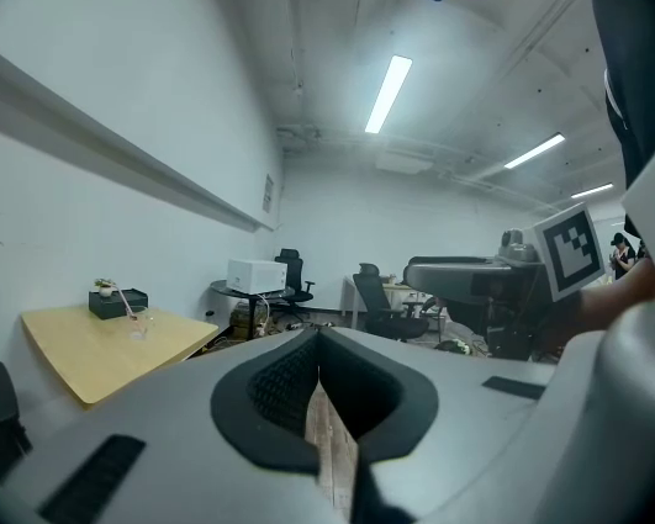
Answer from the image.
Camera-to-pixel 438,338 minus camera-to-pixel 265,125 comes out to 0.44 m.
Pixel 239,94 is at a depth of 1.18 m.
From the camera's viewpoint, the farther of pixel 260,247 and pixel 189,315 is pixel 260,247.
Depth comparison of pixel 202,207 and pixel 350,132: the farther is pixel 350,132.
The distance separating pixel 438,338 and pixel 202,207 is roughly 3.23 m.
